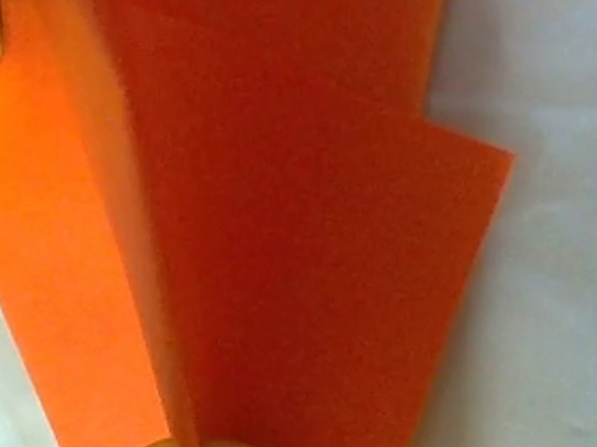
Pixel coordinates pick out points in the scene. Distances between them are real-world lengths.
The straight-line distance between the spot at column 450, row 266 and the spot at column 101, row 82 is 4 cm.
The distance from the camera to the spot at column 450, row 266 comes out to 8 cm.
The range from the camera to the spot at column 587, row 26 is 7 cm.
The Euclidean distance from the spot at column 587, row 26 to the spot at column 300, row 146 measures 3 cm.
